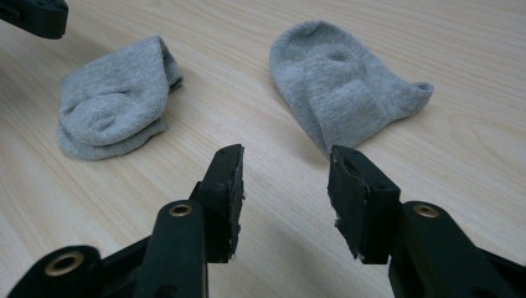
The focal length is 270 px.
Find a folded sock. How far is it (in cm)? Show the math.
Location: (111, 98)
Edges: (57, 129), (180, 77)
Apparent size = sqrt((180 - 57)^2 + (129 - 77)^2) = 134 px
Actual size ≈ 8.7 cm
Depth = focal length * actual size / apparent size = 270 * 8.7 / 134 = 17.5 cm
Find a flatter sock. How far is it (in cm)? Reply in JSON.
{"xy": [339, 80], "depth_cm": 14.6}
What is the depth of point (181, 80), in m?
0.20
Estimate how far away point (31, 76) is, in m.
0.22
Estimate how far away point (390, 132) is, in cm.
16.7
